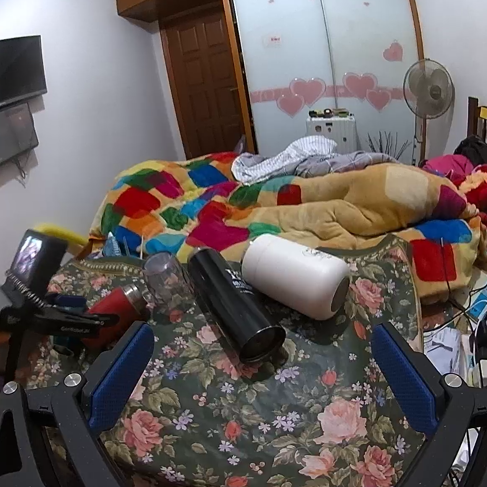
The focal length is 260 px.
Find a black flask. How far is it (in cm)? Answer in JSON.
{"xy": [235, 306], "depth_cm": 30.1}
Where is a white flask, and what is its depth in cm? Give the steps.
Pixel: (292, 281)
Edges: (284, 305), (305, 246)
Size in pixels = √((305 − 284)² + (305 − 246)²) = 63 px
Physical size ≈ 8.0 cm
Distance from the camera = focal length × physical size ÷ size in pixels = 260 × 8.0 ÷ 63 = 33.0 cm
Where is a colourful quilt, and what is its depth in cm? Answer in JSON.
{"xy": [268, 209], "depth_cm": 76.9}
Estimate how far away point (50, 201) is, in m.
1.171
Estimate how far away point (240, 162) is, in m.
1.093
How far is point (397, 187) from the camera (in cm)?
58.6
